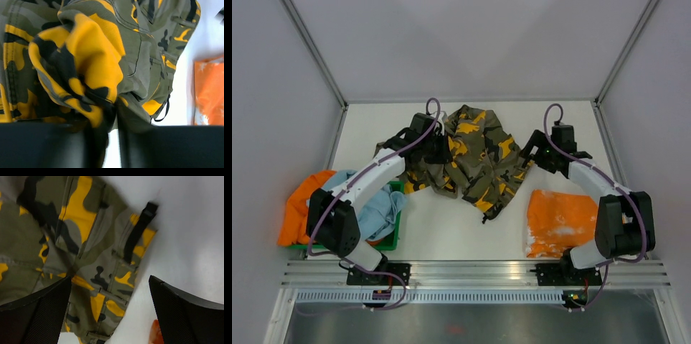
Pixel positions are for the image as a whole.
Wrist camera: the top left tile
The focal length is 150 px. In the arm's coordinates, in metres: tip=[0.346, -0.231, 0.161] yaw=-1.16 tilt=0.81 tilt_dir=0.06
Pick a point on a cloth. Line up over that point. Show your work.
Cloth: pixel (87, 61)
Spot straight below the gripper: (106, 98)
Gap right in the picture ≈ -0.024 m
Gap up in the picture ≈ 0.037 m
Picture right, in the arm's axes = (cos(yaw), sin(yaw)) = (cos(-1.16), sin(-1.16)) = (0.399, -0.917)
Picture up, in the arm's axes = (-sin(yaw), cos(yaw)) = (0.917, 0.399)
Move = gap right · picture right + gap up · picture up = -0.024 · (0.399, -0.917) + 0.037 · (0.917, 0.399) = (0.024, 0.037) m
Goal = tip + move = (0.346, -0.231) + (0.024, 0.037) = (0.370, -0.194) m
Length of the move = √(0.024² + 0.037²) = 0.044 m
Lined up to begin with (within 0.02 m)? 0.044 ≥ 0.02, so no
